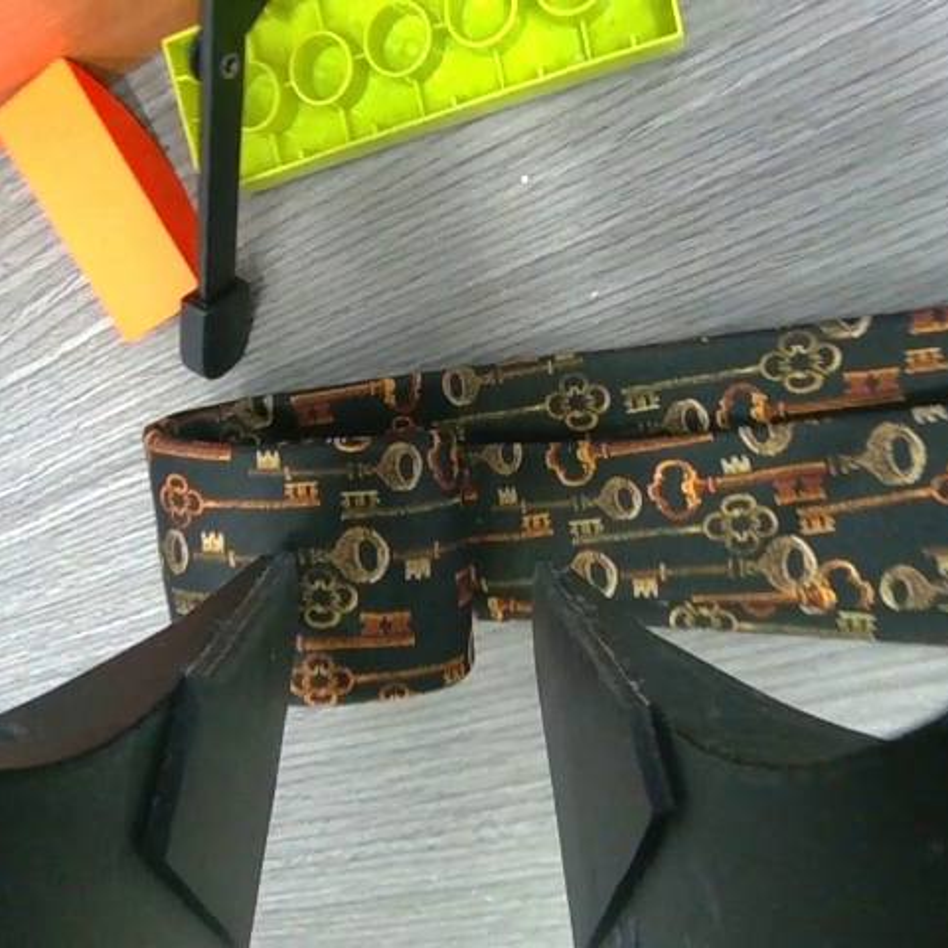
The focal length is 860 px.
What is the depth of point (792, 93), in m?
0.146
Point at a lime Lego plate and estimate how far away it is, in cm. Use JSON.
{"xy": [370, 70], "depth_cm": 16.3}
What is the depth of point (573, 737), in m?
0.109
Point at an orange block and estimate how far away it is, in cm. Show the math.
Position in the image: (95, 168)
Edges: (36, 77), (180, 303)
Apparent size = √((180 - 36)² + (303 - 77)²) = 268 px
True size ≈ 5.3 cm
Depth = focal length × true size / apparent size = 860 × 5.3 / 268 = 17.0 cm
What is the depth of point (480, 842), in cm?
20.3
